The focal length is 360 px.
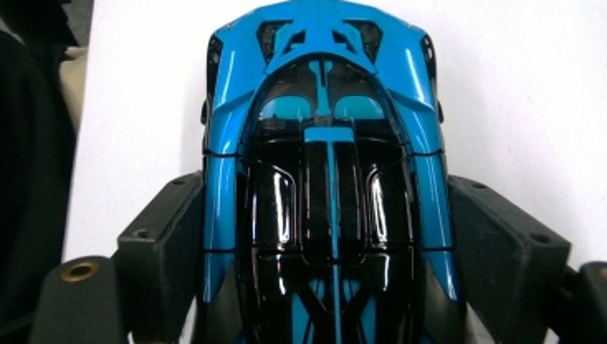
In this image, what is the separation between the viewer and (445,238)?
0.263ft

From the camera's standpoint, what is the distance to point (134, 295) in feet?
0.209

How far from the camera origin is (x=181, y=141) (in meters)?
0.125

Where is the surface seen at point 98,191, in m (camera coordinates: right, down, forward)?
(-0.070, 0.006, 0.119)

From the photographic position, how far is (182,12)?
144mm

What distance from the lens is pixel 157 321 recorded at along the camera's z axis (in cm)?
6.5

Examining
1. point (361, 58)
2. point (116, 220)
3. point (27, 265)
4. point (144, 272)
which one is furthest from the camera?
point (27, 265)

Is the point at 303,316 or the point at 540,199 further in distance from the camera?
the point at 540,199

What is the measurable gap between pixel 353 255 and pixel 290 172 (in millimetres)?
22

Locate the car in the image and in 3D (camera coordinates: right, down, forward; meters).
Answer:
(326, 76), at (0.006, -0.023, 0.087)

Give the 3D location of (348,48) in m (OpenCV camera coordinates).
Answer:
(0.011, -0.031, 0.090)

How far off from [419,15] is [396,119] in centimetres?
7.9

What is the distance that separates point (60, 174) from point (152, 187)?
0.117m

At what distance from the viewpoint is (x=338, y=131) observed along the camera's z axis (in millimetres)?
82

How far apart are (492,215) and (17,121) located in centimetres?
24.6

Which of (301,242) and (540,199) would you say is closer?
(301,242)

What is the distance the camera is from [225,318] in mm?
72

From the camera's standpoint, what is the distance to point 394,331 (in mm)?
72
